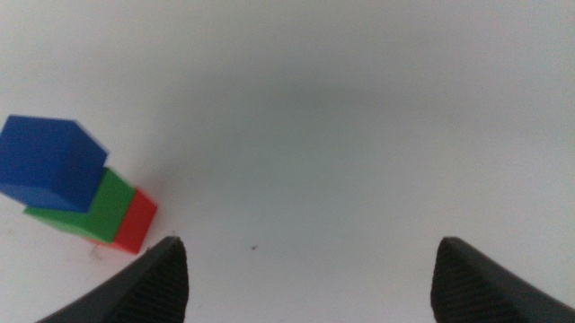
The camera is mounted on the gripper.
distance camera to the blue cube (m): 0.267
the blue cube left-right relation to gripper: left
